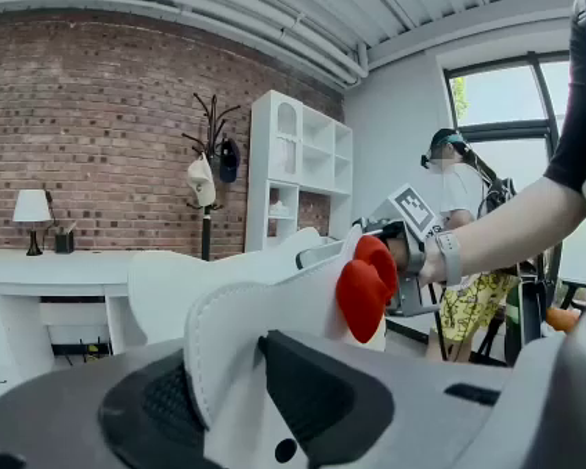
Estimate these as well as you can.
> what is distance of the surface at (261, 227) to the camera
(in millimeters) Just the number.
1415
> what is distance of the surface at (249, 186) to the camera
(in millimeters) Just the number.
1532
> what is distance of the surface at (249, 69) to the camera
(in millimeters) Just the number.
1503
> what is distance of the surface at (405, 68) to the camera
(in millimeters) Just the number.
1674
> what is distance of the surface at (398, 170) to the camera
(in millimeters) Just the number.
1863
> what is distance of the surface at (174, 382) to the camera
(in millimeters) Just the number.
62
